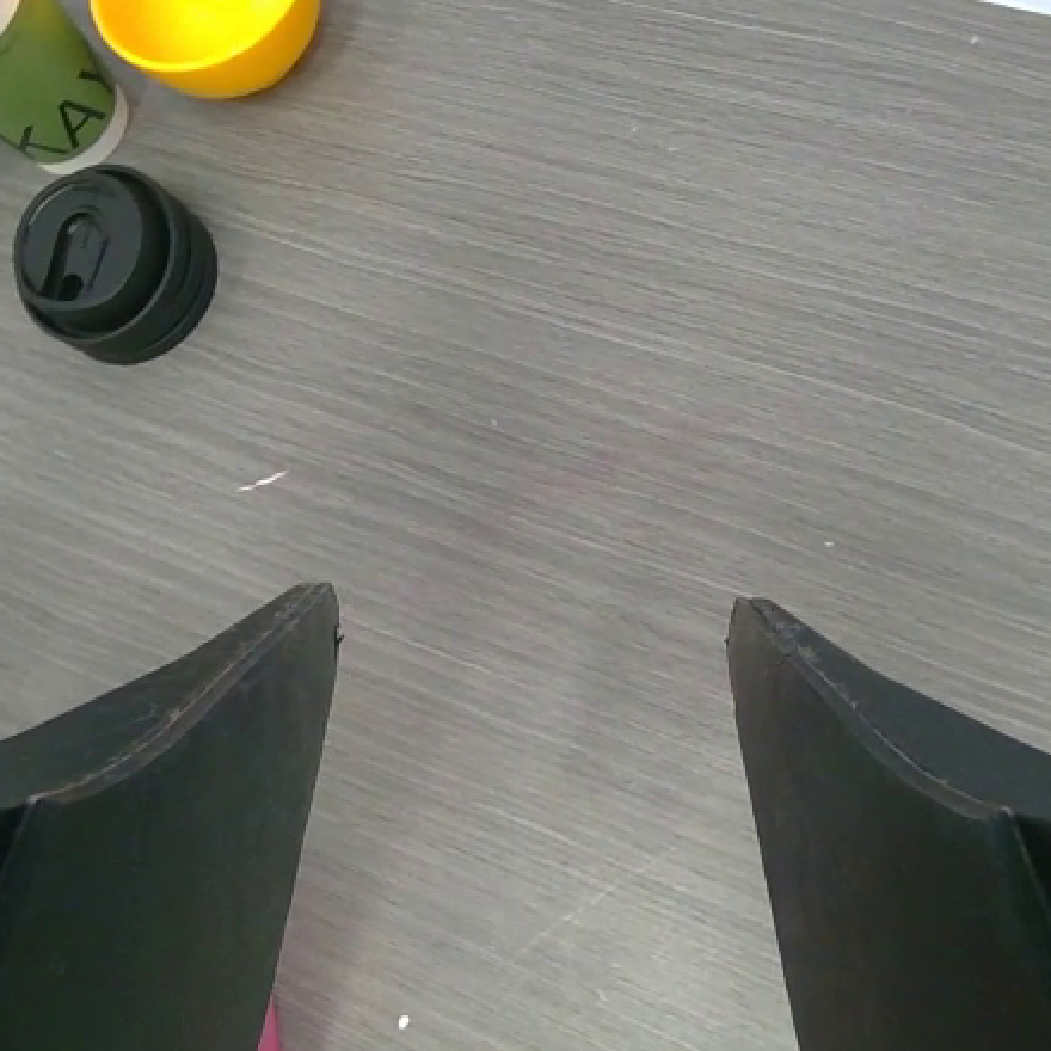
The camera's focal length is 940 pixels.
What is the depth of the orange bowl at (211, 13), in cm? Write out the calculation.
Real span ~ 10.5 cm
Edges: (94, 16), (316, 16)
Span in the image = 316 - 94 = 222 px
Depth = focal length * real span / span in the image = 940 * 10.5 / 222 = 44.5 cm
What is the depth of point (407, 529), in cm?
42.0
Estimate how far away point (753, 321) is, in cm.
41.3
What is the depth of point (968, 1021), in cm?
7.1
